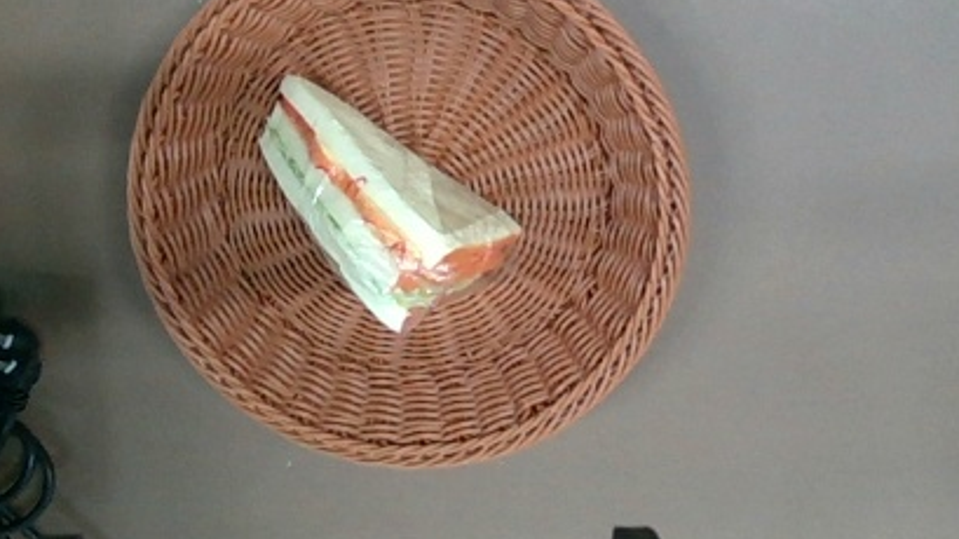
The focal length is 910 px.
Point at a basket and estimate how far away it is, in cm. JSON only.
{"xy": [242, 284], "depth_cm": 52.3}
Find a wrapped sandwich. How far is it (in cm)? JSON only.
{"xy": [383, 202], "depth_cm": 42.3}
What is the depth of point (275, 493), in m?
0.575
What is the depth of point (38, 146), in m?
0.521
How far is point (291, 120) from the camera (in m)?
0.476
